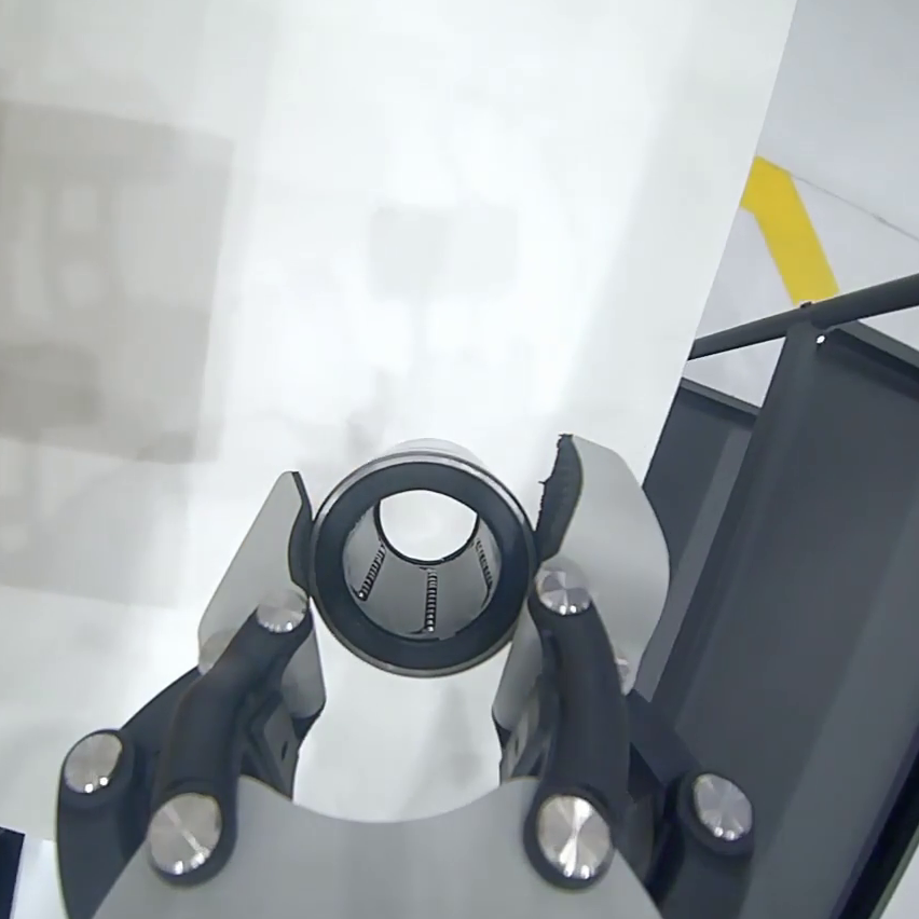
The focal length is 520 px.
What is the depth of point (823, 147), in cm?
87.6
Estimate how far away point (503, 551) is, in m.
0.111
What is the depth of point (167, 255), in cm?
23.5
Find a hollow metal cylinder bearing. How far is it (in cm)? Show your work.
Position in the image: (407, 616)
Edges: (343, 642), (501, 484)
Size in the image = sqrt((501 - 343)^2 + (642 - 484)^2) = 223 px
True size ≈ 4.8 cm
Distance = focal length * true size / size in the image = 520 * 4.8 / 223 = 11.2 cm
